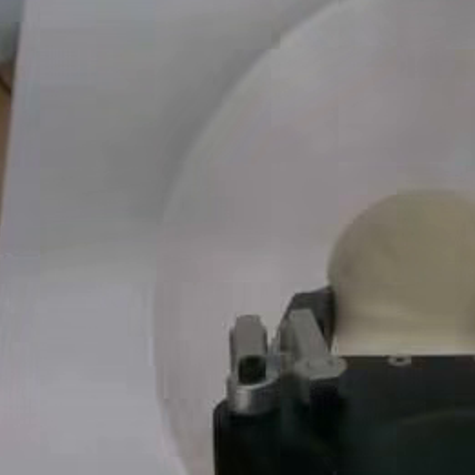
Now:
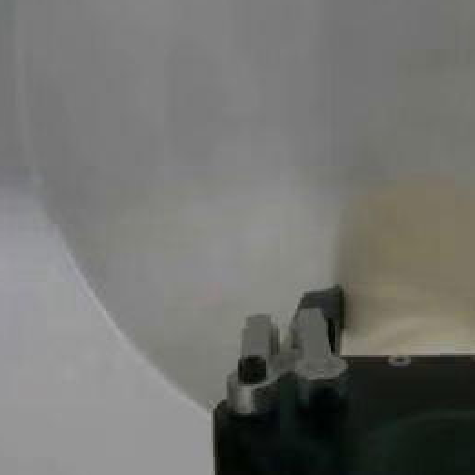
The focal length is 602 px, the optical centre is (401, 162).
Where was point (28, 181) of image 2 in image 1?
[134, 344]
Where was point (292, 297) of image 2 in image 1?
hidden
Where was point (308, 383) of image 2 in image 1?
on the gripper
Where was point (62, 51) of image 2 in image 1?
[184, 257]
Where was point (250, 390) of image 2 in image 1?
on the gripper
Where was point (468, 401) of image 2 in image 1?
on the gripper
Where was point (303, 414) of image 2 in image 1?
on the gripper
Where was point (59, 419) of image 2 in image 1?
out of view
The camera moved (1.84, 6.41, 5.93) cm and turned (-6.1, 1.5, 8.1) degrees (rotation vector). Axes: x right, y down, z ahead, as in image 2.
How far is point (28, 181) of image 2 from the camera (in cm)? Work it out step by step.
In image 1: (134, 344)
Lens distortion: small
Corrected for the turn = (134, 344) rotated by (6.1, -1.5, -8.1) degrees = (147, 314)
Parallax in y = 314 - 181 = 133 px
Pixels from centre = 314 - 162 = 152 px
Depth = (focal length * move down - pixels from centre * move ahead) / parallax = (602 * 6.41 - 152 * 5.93) / 133 = (3858.82 - 901.36) / 133 = 2957.46 / 133 = 22.2 cm
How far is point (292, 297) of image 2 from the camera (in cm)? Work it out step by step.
In image 1: hidden, so can't triangulate
Depth by eye ~ 24.1 cm
